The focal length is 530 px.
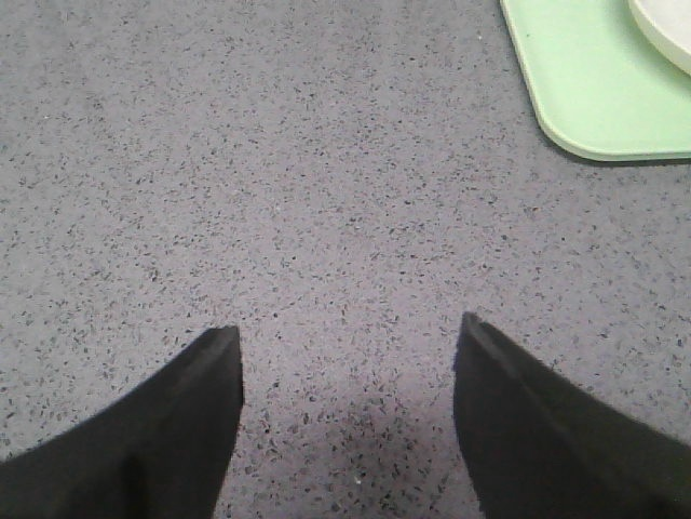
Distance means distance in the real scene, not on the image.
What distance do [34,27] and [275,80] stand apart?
0.184m

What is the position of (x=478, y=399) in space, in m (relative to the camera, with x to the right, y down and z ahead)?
(0.026, 0.032, 0.105)

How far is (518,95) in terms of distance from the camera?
1.080ft

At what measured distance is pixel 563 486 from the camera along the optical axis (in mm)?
73

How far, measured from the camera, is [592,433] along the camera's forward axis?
0.073 meters

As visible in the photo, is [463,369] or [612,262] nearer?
[463,369]

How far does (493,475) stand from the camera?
96mm

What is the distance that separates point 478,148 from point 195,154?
0.163 meters

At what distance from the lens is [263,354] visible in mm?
239

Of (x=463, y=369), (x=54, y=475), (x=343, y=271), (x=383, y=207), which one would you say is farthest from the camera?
(x=383, y=207)

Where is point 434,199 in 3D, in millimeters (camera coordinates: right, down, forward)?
(48, -19, 285)

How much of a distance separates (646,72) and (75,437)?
0.370 m

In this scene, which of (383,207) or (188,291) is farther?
(383,207)

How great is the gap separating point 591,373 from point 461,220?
3.70 inches

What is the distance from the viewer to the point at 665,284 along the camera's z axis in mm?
257

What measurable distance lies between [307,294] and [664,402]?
0.162 metres

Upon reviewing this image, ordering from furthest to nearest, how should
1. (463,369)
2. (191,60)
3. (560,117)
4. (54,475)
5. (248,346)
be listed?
(191,60)
(560,117)
(248,346)
(463,369)
(54,475)

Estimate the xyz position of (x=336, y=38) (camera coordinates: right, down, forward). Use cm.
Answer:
(-0.7, -13.4, 36.3)

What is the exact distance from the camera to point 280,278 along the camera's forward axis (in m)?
0.260

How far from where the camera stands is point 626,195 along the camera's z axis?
286 millimetres

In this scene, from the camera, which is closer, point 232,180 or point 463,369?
point 463,369

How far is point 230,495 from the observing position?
0.684 ft

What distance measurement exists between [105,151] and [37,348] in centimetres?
11.9
